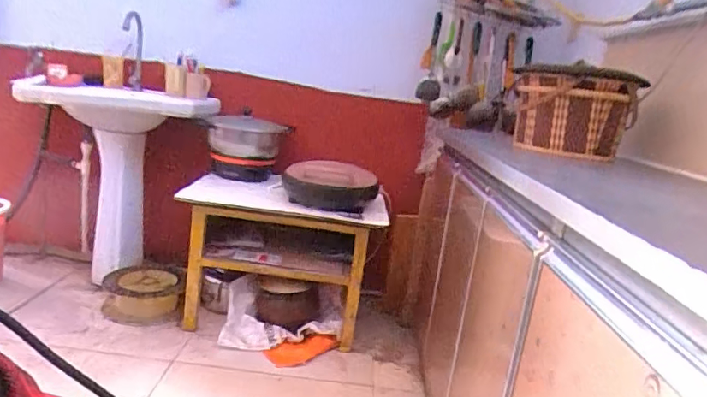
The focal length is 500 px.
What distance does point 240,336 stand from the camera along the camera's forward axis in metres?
1.725

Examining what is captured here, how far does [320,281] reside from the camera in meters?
1.715

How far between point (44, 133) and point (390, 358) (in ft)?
5.390

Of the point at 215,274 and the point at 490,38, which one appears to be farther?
the point at 490,38

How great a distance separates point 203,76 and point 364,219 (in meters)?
0.917

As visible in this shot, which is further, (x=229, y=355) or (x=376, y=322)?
(x=376, y=322)

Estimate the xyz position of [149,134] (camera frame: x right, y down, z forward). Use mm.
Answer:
(-755, -236, 1835)

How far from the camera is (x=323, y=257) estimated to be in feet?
5.731

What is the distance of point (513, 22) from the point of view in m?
2.046

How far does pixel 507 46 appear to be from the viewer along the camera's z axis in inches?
87.07

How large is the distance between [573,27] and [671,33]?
1005 millimetres

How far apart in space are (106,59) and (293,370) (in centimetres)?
129.6

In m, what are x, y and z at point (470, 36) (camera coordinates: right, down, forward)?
(0.491, -0.682, 2.087)

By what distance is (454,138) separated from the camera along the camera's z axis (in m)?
1.604

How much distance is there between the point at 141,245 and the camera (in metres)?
1.981

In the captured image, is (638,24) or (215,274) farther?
(215,274)

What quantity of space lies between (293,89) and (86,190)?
95.8 centimetres

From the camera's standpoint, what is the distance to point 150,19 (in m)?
1.825

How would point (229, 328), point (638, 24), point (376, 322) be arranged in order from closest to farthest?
point (638, 24)
point (229, 328)
point (376, 322)

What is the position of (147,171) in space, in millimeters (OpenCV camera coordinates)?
(-791, -104, 1906)

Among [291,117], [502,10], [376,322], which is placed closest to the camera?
[502,10]

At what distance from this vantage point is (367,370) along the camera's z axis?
1.637 metres

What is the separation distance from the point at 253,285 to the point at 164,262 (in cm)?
48.7
